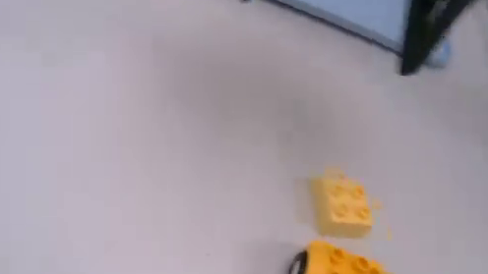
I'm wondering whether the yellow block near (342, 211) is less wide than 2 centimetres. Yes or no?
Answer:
no
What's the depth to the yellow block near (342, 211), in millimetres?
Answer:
roughly 254 millimetres
